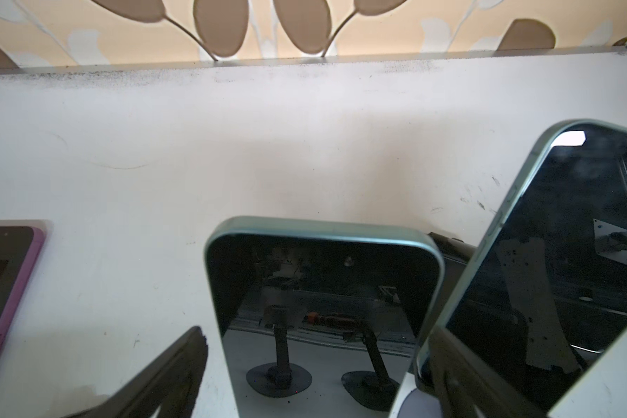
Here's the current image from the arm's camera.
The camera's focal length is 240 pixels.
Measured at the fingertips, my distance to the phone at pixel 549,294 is 11.6cm.
